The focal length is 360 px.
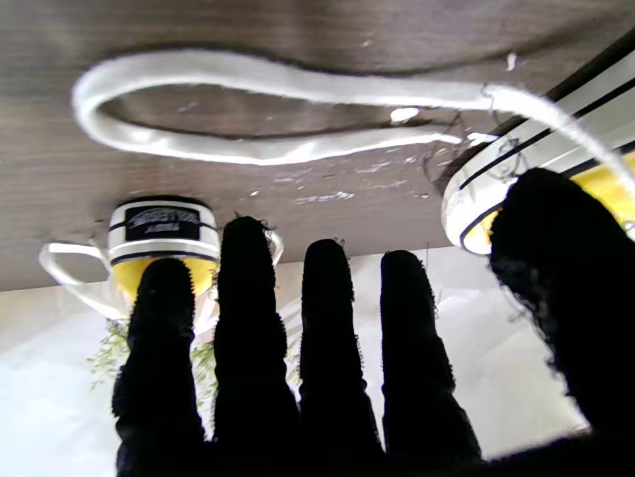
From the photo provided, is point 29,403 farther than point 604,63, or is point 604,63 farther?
point 29,403

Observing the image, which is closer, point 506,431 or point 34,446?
point 34,446

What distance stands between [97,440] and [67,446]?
36 millimetres

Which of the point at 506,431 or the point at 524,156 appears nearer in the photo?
the point at 524,156

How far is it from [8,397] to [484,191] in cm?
59.9

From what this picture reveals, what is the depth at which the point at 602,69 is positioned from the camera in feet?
0.48

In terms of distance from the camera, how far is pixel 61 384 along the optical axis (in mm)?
467

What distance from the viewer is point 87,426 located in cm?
46.2

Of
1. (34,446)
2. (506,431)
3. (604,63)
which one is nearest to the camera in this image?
(604,63)

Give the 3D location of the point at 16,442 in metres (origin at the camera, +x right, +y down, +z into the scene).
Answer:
(-0.386, 0.260, 0.434)

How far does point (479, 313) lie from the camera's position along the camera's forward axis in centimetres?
68.3

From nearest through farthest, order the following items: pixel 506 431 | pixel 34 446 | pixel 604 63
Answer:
pixel 604 63
pixel 34 446
pixel 506 431

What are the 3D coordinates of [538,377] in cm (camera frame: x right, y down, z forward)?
(40.8, 25.8, 67.7)

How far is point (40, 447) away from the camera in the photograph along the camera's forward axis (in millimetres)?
440

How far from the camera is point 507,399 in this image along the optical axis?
654 millimetres

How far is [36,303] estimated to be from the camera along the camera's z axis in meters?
0.48

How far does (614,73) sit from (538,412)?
70.6 centimetres

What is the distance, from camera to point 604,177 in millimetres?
161

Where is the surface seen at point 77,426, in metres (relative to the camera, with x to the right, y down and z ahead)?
(-0.320, 0.251, 0.459)

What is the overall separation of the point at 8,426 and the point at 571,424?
2.972 ft

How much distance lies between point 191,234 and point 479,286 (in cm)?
62.1

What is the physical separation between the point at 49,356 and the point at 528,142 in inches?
23.21

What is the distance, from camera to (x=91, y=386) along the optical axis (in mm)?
476
